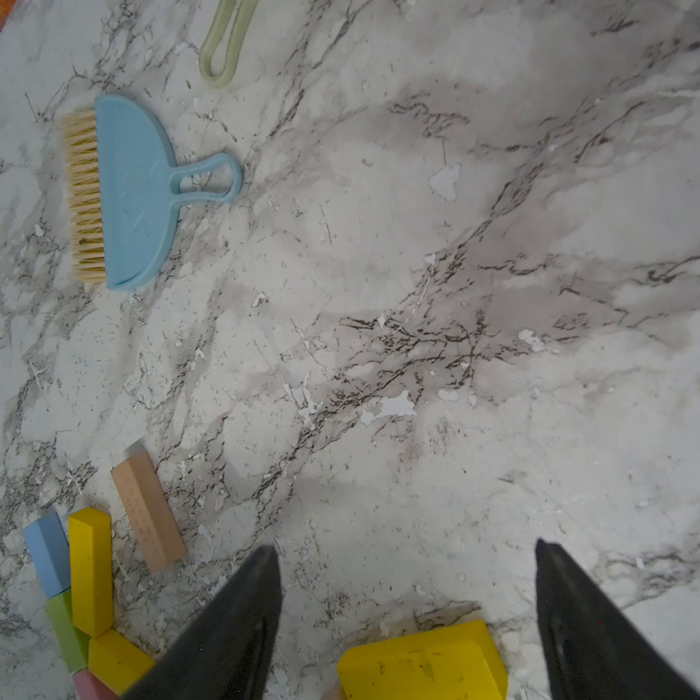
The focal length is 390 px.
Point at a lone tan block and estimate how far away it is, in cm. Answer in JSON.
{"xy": [150, 511], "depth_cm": 27.3}
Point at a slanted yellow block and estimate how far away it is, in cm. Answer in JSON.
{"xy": [87, 571], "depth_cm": 30.6}
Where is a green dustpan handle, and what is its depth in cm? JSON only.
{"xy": [223, 47], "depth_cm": 23.0}
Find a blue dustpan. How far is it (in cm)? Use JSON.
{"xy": [136, 188], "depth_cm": 26.1}
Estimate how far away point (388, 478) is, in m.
0.213
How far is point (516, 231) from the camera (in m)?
0.177
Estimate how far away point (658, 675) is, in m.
0.061
